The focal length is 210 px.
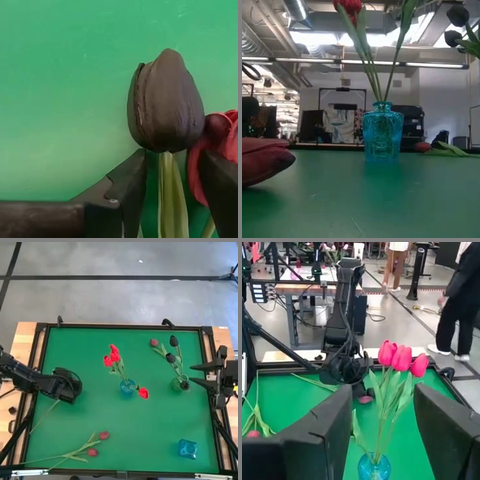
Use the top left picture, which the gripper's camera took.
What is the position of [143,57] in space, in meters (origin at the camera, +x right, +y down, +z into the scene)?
(0.014, -0.033, 0.115)

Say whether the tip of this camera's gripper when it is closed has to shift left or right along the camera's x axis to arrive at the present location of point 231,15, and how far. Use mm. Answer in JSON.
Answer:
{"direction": "right", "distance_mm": 38}

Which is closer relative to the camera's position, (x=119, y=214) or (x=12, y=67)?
(x=119, y=214)

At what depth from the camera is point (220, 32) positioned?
0.365 feet

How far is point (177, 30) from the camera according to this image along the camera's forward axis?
0.12m

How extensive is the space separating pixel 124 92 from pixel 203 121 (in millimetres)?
44

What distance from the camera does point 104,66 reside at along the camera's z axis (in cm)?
11.8

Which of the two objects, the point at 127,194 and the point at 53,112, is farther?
the point at 53,112

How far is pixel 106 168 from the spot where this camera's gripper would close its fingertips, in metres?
0.03

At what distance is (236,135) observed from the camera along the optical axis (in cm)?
8.5

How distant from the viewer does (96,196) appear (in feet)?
0.20

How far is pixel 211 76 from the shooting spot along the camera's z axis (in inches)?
4.21

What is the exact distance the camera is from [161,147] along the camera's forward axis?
0.09 meters

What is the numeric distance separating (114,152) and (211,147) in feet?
0.15

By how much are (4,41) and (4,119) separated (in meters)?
0.04

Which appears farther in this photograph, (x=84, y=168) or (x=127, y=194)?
(x=84, y=168)

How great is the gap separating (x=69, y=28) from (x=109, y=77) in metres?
0.04

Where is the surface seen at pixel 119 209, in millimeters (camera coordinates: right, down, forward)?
(0, 26, 61)

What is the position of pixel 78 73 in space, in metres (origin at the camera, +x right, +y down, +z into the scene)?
(-0.021, -0.024, 0.119)

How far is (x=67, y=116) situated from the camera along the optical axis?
0.377 ft

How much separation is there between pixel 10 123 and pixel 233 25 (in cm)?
13.0

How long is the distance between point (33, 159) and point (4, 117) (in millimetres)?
28

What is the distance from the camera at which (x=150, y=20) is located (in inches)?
4.65

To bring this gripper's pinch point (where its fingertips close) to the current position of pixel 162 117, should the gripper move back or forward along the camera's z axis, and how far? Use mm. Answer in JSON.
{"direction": "back", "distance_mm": 25}

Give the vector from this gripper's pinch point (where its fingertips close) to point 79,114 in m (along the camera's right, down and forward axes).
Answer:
(-0.045, -0.023, 0.007)
